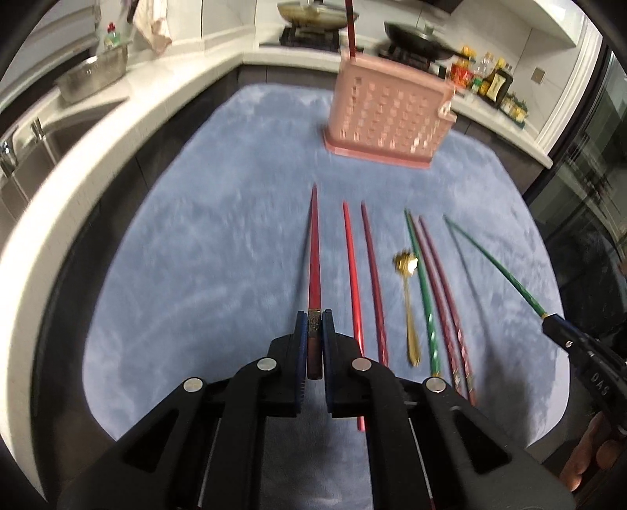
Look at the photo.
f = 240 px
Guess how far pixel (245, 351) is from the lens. Looking through the camera, pixel (245, 351) is about 0.184 meters away.
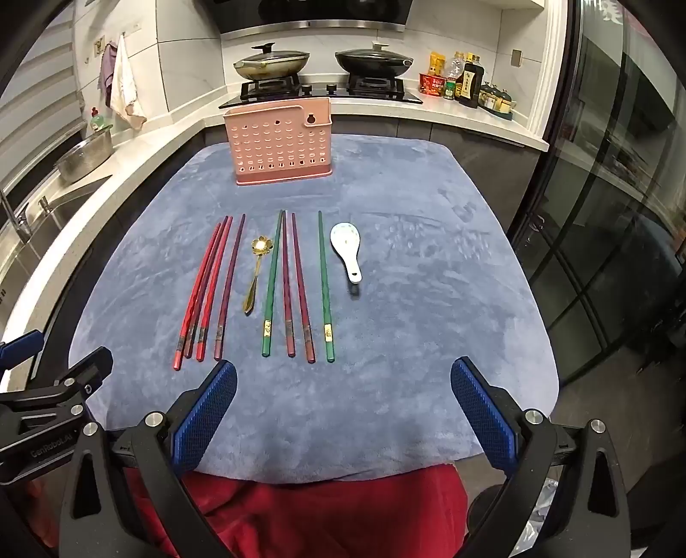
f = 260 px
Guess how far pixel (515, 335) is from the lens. Looking through the camera, pixel (515, 335) is about 0.271 meters away.
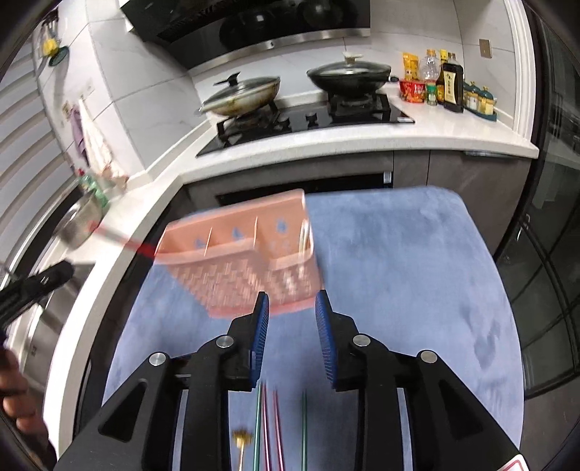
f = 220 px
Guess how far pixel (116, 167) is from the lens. Looking through the camera, pixel (116, 167) is about 0.627 meters away.
